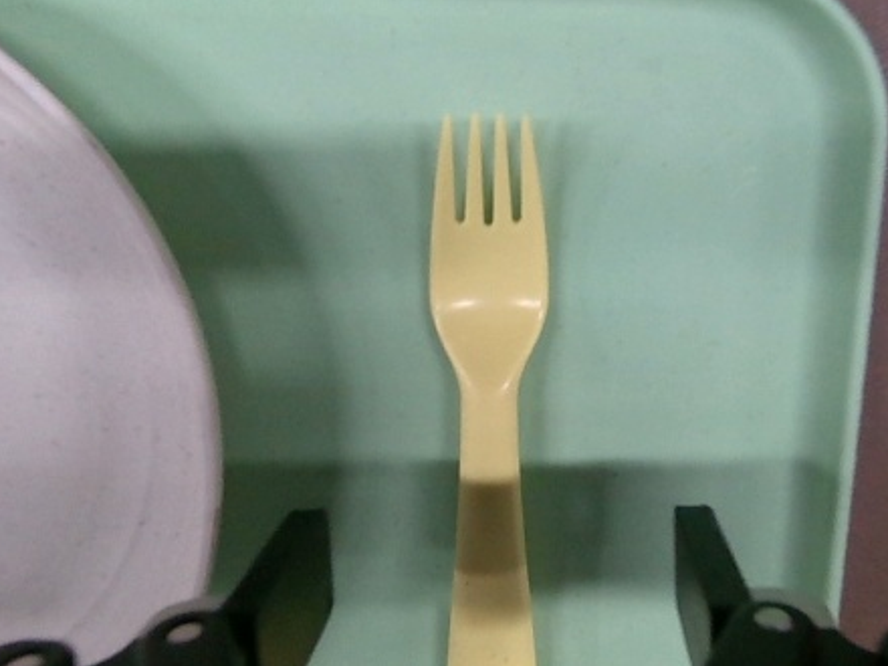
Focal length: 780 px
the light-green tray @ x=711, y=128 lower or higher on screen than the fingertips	higher
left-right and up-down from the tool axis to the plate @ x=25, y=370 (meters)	left: 0.11 and up: 0.03
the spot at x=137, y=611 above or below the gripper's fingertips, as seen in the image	below
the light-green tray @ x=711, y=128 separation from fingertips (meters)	0.10
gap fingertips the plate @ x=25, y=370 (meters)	0.11
